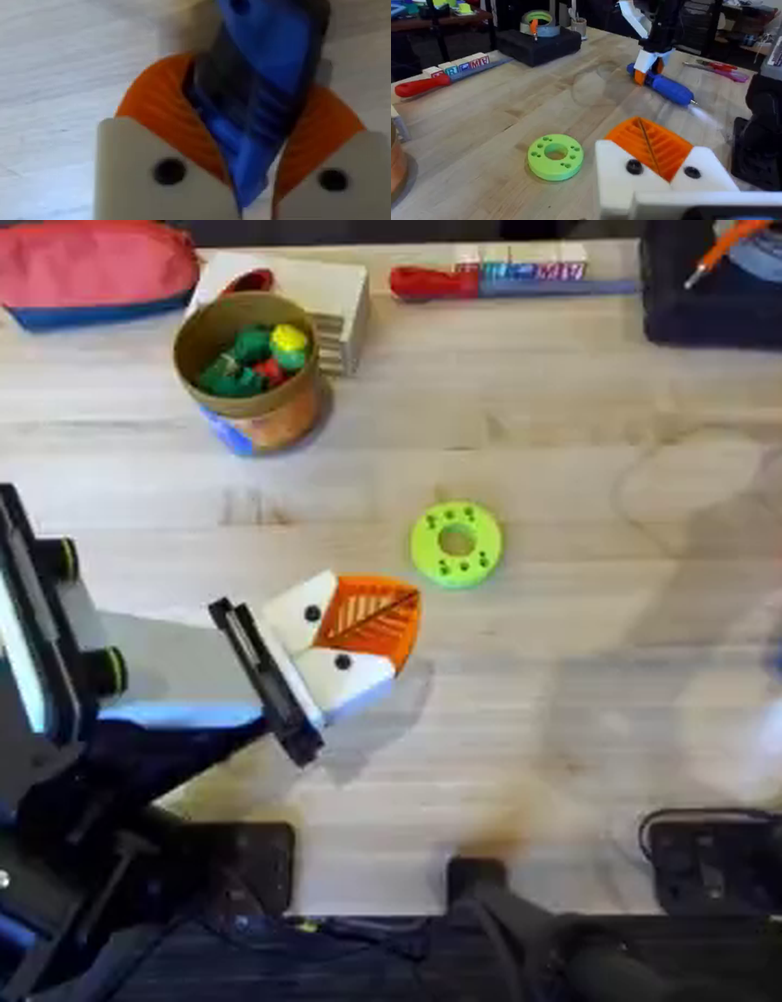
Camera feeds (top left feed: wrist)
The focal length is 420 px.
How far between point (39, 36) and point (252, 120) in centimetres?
10.3

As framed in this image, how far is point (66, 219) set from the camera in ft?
0.95

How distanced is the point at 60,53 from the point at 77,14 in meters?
0.02

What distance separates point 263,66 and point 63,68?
0.323 ft

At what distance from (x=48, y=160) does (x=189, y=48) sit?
114 millimetres

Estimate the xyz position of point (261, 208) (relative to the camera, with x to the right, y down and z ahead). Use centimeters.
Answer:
(3.8, 5.6, 24.5)

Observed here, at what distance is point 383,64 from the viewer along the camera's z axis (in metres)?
0.19

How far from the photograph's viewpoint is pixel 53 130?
0.24m

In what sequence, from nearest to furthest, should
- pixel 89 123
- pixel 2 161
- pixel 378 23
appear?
pixel 378 23 < pixel 89 123 < pixel 2 161

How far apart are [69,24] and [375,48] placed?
0.448 ft

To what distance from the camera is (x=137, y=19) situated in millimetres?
186

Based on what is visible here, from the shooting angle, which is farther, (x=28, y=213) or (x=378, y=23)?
(x=28, y=213)

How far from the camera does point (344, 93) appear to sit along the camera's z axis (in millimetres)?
199

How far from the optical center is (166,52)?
195mm

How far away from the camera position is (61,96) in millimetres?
220

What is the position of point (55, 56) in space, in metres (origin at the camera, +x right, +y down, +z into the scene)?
(-0.064, -0.025, 0.204)

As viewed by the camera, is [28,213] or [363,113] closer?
[363,113]

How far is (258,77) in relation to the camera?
0.546 feet

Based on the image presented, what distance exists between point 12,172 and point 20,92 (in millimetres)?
63

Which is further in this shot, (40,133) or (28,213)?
(28,213)

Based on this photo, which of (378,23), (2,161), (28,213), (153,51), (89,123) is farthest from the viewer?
(28,213)

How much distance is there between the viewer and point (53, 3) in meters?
0.19

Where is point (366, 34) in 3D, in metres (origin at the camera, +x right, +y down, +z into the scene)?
(0.075, -0.033, 0.176)
